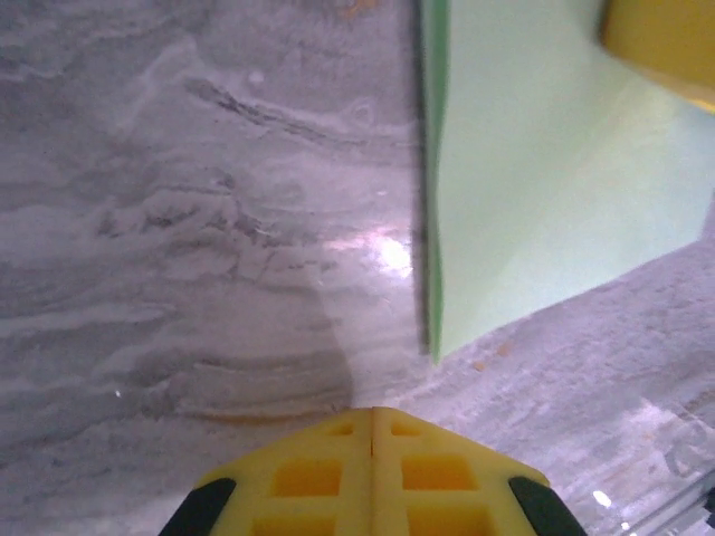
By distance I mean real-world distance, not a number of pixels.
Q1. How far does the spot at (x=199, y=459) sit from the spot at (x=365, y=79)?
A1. ~75 millimeters.

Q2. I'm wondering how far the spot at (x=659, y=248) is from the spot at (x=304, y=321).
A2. ~107 millimeters.

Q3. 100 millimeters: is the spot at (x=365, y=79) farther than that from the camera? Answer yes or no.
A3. No.

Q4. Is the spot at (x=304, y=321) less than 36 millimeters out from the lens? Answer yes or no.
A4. No.

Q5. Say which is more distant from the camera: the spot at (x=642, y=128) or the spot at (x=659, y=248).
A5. The spot at (x=659, y=248).

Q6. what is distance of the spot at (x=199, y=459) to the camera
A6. ~83 millimeters.

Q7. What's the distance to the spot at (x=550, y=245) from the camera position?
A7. ~102 millimeters.

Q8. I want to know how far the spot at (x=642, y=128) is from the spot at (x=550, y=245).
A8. ~33 millimeters.

